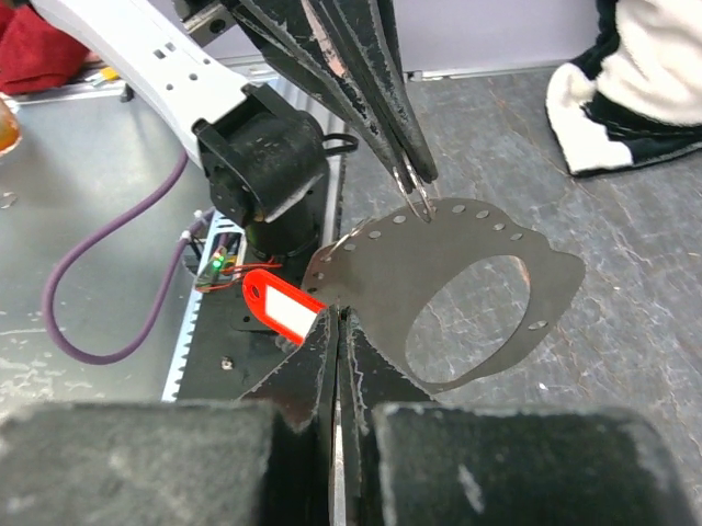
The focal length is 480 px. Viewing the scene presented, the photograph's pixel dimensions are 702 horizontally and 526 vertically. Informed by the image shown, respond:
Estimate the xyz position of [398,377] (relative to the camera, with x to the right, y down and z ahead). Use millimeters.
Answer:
(9, 22, 90)

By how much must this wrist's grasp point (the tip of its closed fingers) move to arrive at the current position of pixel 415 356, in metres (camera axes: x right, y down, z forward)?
(0.054, 0.057, 0.227)

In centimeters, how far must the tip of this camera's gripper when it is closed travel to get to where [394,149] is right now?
5.4

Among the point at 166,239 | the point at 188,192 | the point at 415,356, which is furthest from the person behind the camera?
the point at 188,192

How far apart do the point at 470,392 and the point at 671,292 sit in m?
0.180

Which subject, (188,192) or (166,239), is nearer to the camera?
(166,239)

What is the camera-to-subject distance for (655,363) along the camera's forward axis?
342mm

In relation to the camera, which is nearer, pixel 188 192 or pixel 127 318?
pixel 127 318

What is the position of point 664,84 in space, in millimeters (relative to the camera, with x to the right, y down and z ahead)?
(270, -154, 410)

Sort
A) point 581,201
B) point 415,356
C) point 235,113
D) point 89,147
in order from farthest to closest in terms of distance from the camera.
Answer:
1. point 89,147
2. point 581,201
3. point 415,356
4. point 235,113

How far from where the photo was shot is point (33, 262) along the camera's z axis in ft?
1.574

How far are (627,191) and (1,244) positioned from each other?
63.2 centimetres

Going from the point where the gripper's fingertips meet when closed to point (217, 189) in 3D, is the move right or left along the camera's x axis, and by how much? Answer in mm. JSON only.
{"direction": "left", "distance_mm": 92}

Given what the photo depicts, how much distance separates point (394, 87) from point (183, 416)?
112 mm

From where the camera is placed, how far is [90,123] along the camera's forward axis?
23.64 inches

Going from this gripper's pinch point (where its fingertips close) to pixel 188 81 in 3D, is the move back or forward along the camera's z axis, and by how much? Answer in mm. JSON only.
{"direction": "forward", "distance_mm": 186}

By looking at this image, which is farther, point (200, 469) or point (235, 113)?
point (235, 113)

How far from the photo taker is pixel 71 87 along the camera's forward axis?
2.142 feet

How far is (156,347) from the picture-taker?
0.404 meters

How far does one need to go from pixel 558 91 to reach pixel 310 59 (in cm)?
44.1

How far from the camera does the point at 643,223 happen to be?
40.9 centimetres

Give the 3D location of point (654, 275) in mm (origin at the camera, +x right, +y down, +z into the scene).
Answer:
(243, 10, 381)

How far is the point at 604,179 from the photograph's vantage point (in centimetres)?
44.1

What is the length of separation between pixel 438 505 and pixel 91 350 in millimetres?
453

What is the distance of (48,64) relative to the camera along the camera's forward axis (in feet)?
2.096

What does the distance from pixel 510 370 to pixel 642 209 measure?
0.196m

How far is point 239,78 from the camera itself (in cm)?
34.2
